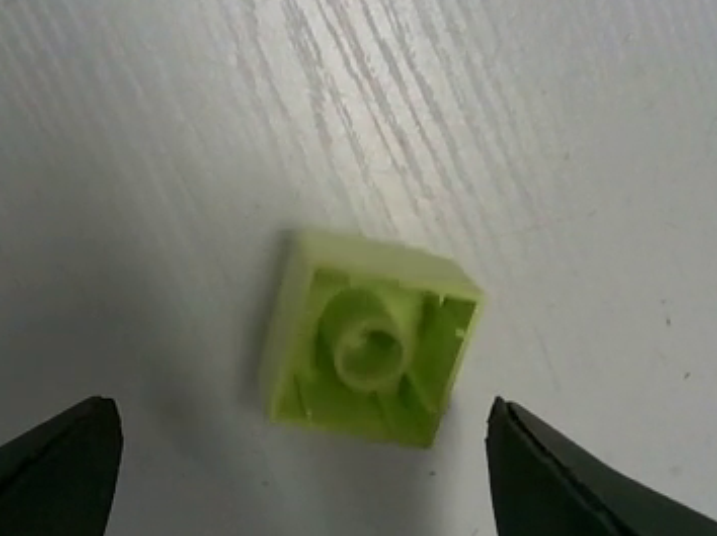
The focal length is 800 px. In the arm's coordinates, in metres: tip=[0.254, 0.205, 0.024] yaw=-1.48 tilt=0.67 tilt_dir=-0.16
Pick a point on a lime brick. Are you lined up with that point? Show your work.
Lime brick: pixel (373, 340)
Going straight down, the gripper lands at: (301, 417)
Error right in the image: about 0.013 m
Error up in the image: about 0.017 m
Image right, in the arm's axes = (cos(yaw), sin(yaw)) = (cos(-1.48), sin(-1.48)) = (0.091, -0.996)
Image up, in the arm's axes = (-sin(yaw), cos(yaw)) = (0.996, 0.091)
Move = error right * image right + error up * image up = 0.013 * (0.091, -0.996) + 0.017 * (0.996, 0.091) = (0.018, -0.011) m
New position = tip + move = (0.254, 0.205) + (0.018, -0.011) = (0.272, 0.194) m
Length of the move = sqrt(0.018^2 + (-0.011)^2) = 0.021 m
Lined up (within 0.02 m)? 0.021 >= 0.02, so no
